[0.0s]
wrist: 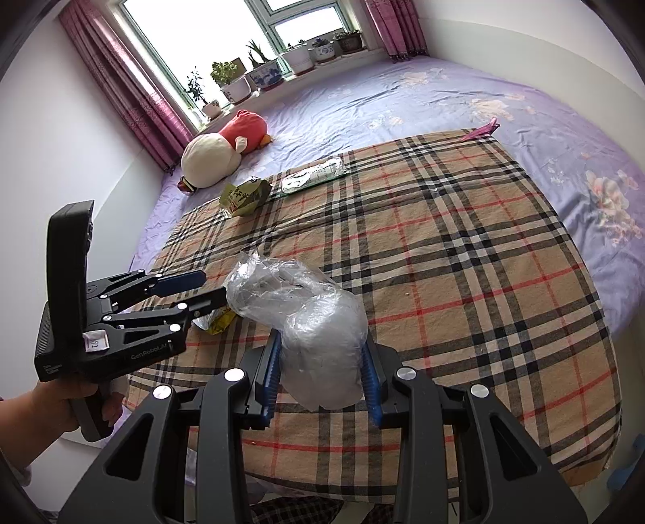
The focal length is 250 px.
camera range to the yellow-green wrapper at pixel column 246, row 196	30 cm
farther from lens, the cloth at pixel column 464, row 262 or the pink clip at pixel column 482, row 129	the pink clip
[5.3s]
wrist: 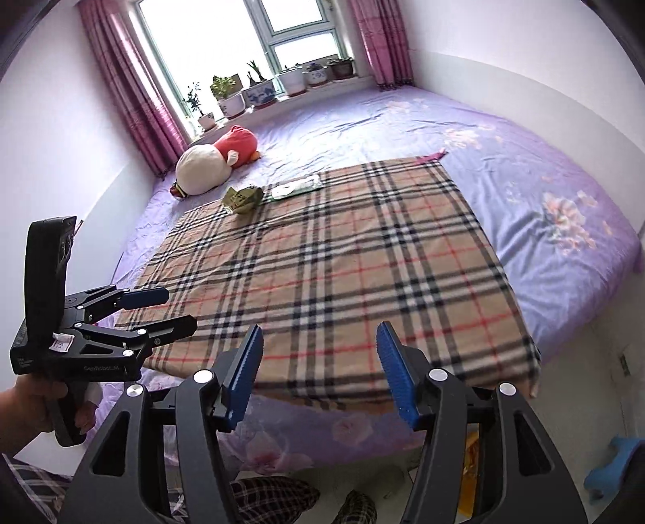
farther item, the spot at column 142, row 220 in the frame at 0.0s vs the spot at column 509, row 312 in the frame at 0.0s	the spot at column 142, row 220 in the frame at 0.0s
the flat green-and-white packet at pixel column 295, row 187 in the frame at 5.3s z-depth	42 cm
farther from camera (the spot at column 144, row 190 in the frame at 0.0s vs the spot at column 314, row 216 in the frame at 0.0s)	the spot at column 144, row 190 in the frame at 0.0s
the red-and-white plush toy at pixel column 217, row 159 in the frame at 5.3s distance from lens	110 cm
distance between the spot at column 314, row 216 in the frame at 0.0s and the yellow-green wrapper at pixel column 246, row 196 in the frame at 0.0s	11 cm
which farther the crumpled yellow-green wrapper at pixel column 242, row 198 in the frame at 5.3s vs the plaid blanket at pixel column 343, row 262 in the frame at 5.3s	the crumpled yellow-green wrapper
